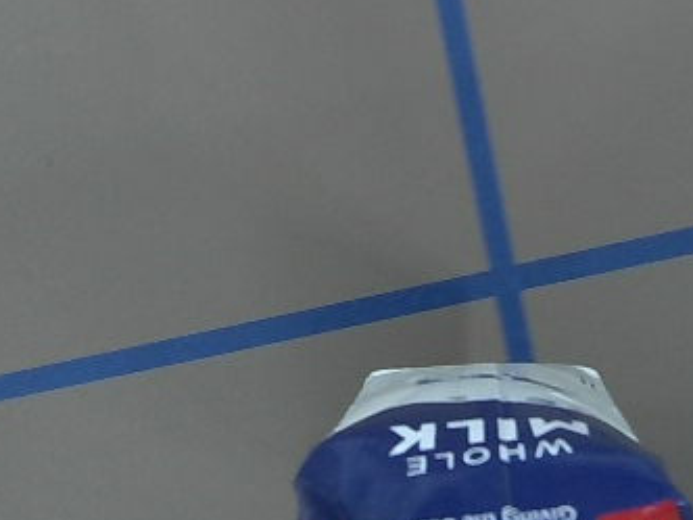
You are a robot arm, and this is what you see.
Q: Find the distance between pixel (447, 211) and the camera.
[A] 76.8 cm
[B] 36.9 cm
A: B
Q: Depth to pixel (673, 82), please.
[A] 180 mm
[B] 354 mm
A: B
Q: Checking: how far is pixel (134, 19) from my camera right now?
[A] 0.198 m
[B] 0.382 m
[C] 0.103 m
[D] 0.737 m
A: B
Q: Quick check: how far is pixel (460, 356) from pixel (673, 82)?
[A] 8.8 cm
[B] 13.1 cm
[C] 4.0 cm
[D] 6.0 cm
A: B
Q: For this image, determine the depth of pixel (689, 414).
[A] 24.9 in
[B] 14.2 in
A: B
